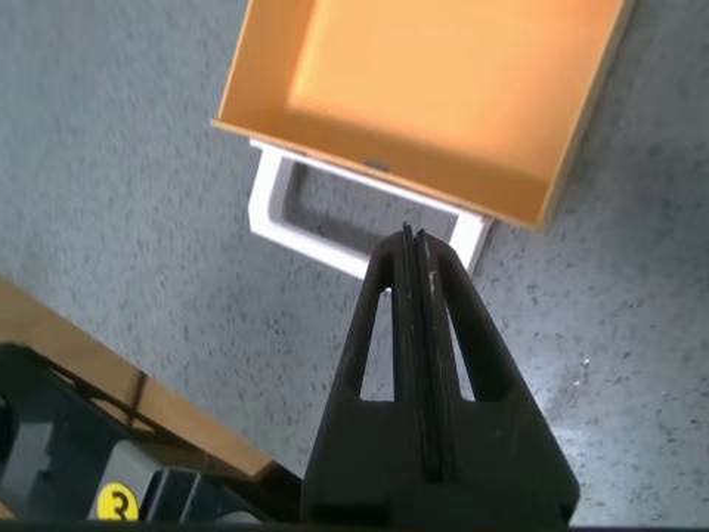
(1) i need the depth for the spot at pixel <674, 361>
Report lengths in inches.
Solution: 9.4 inches.
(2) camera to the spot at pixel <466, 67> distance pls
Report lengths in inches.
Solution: 11.1 inches.
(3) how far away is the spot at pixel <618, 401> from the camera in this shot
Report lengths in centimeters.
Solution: 25.1 centimeters.
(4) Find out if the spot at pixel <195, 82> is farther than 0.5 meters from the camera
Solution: No.
